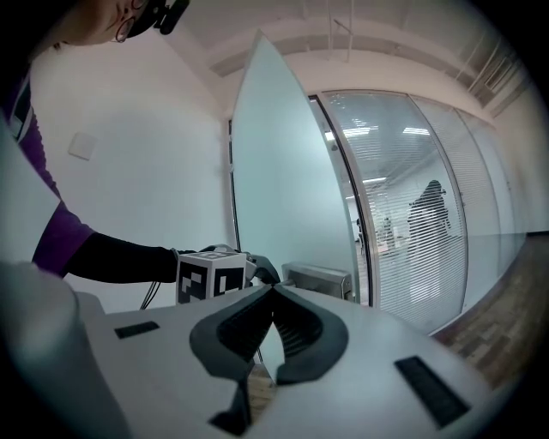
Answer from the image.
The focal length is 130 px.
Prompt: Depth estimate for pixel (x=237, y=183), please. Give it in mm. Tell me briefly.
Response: Around 1010 mm.

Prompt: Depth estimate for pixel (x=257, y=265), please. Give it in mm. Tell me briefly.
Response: Around 225 mm.

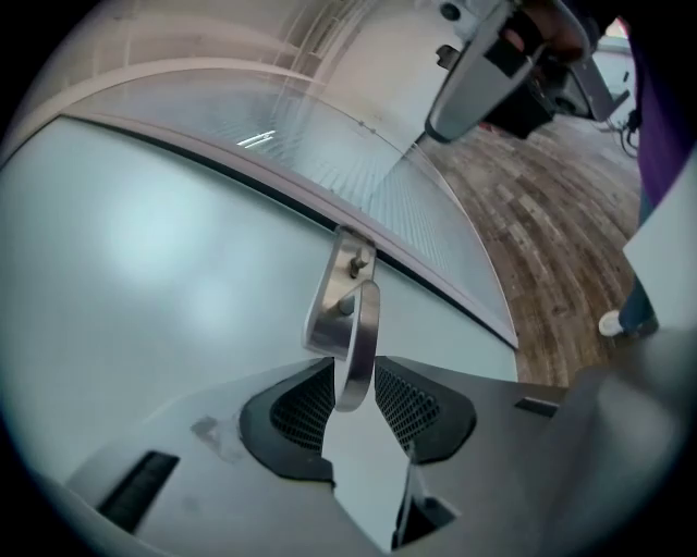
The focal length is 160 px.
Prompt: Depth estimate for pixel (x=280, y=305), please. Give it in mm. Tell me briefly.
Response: Around 177 mm.

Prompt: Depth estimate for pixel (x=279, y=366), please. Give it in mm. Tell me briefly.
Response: Around 148 mm.

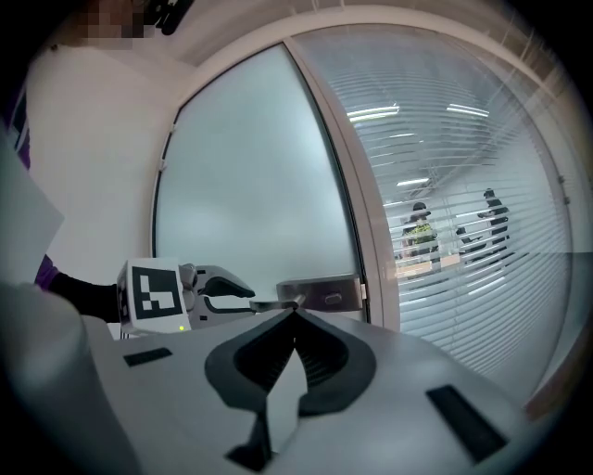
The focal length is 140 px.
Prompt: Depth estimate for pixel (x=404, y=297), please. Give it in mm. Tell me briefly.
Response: Around 220 mm.

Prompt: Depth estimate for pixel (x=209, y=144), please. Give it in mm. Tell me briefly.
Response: Around 445 mm.

